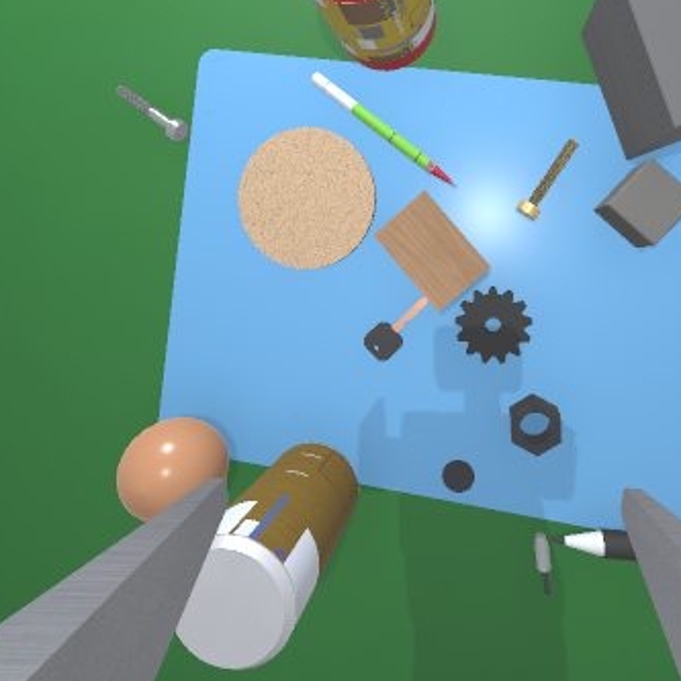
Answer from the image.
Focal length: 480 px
[request] What is the depth value of the bolt at pixel (547, 183)? No need to be exact.
[reply] 28 cm
[request] Which of the can at pixel (268, 559) and the gear at pixel (497, 338) is at the front, depth-wise?
[reply] the can
[request] How much distance separates the camera from the key at pixel (389, 334)? No need to be exact.
[reply] 34 cm
[request] Find the distance between the coin at pixel (459, 475) and the can at pixel (268, 559). No need to be exact.
[reply] 14 cm
[request] Depth check: which is nearer the camera, the spot at pixel (671, 297) or the coin at pixel (459, 475)?
[reply] the spot at pixel (671, 297)
